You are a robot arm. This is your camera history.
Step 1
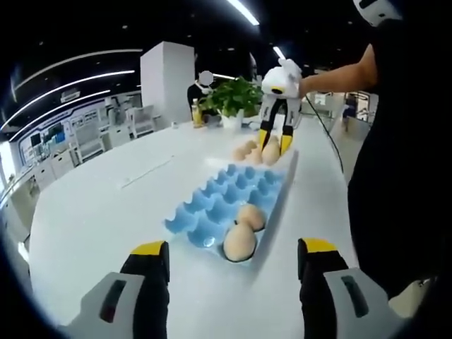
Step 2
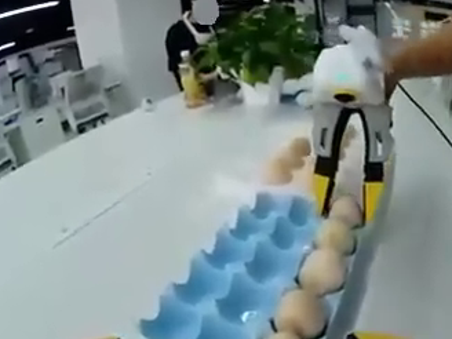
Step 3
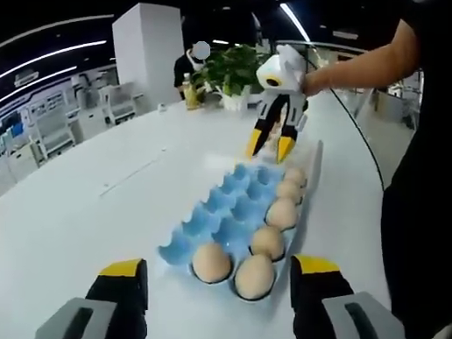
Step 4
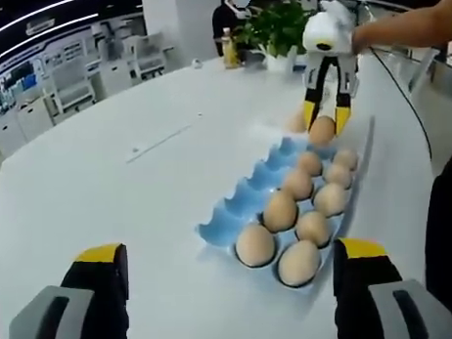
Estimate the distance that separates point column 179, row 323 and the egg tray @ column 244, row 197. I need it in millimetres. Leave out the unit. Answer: 179
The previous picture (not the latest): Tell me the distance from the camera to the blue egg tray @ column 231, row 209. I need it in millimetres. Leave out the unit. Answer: 253
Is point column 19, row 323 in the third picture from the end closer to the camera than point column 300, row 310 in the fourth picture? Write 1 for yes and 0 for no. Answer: 0
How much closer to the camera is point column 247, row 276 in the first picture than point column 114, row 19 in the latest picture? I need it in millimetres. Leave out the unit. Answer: 3342
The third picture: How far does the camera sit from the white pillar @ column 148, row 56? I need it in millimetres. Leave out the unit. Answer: 2442
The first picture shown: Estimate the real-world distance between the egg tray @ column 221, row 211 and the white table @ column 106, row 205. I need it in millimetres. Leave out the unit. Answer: 305
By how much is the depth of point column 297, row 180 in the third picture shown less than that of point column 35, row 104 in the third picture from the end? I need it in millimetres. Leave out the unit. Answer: 2444
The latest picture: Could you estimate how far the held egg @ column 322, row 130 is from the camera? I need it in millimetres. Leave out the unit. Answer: 287
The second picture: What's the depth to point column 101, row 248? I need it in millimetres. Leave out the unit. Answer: 363
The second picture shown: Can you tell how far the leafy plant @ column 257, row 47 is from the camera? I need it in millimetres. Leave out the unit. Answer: 757
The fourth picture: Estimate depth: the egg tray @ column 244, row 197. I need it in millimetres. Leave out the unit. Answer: 274
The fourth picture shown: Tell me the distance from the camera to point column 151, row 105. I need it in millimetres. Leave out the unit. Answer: 649
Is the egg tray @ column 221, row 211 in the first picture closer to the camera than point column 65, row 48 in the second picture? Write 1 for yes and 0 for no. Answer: 1
